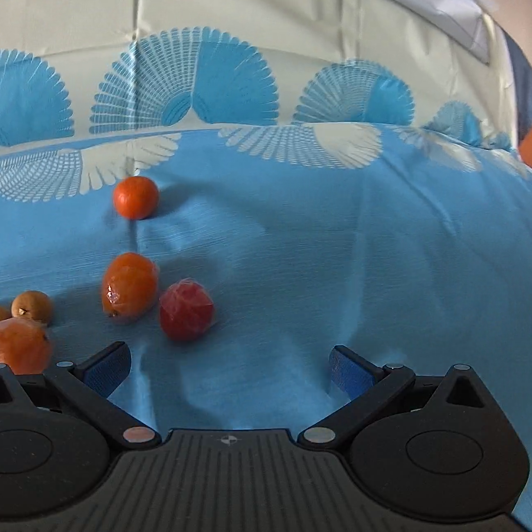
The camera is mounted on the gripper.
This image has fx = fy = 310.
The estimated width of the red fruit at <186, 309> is 3.1cm.
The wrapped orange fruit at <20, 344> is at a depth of 12.2cm.
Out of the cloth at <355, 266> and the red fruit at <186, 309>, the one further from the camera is the cloth.
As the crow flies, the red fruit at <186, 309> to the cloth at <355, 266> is 12.2cm.
